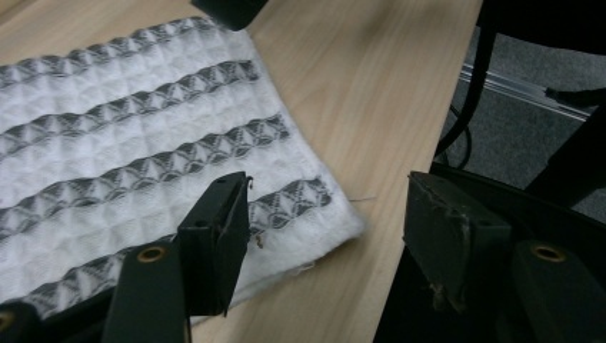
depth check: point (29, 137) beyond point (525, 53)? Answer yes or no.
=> no
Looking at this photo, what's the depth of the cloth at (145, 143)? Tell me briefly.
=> Looks like 136mm.
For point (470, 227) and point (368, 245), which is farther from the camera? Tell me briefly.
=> It's point (368, 245).
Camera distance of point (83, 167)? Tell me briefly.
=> Point (83, 167) sits about 128mm away.
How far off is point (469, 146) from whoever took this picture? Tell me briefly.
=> Maybe 988mm.
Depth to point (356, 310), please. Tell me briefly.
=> 111mm from the camera.
